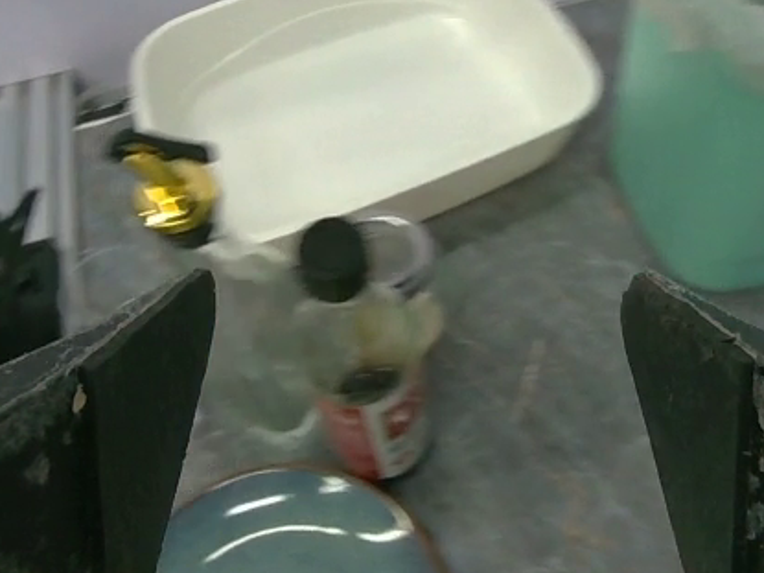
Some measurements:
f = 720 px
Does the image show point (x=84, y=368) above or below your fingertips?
Below
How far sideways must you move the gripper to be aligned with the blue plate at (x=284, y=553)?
Left by 87 millimetres
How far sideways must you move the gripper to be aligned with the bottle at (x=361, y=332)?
Left by 27 millimetres
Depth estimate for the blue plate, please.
~456 millimetres
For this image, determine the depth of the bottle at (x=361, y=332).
~339 millimetres
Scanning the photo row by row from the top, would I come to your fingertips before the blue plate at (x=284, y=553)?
Yes
